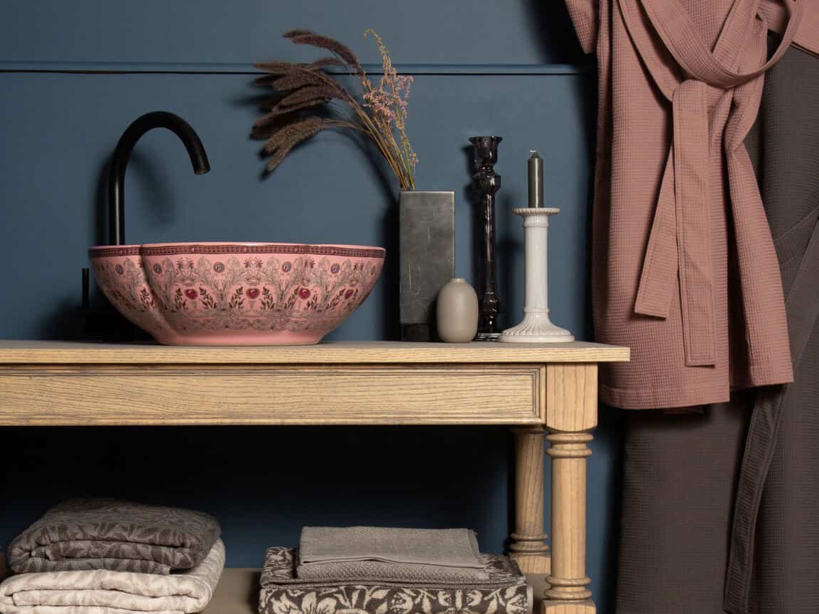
> Find the distance between the white ceramic candlestick seen at (535,285) and the camera. (in feet)
Roughly 7.4ft from the viewpoint.
> 0.1ft of clearance, enough for the grey stone vase seen at (424,258)?
No.
> 0.09ft of clearance, enough for the small grey ceramic vase seen at (457,311)?
No.
> I need to know which is larger in reality, the grey stone vase seen at (424,258) or the small grey ceramic vase seen at (457,311).
The grey stone vase is bigger.
> Work out how far the black glass candlestick seen at (489,235) is from the camera's viewpoint. (in feet)
Maybe 7.7ft.
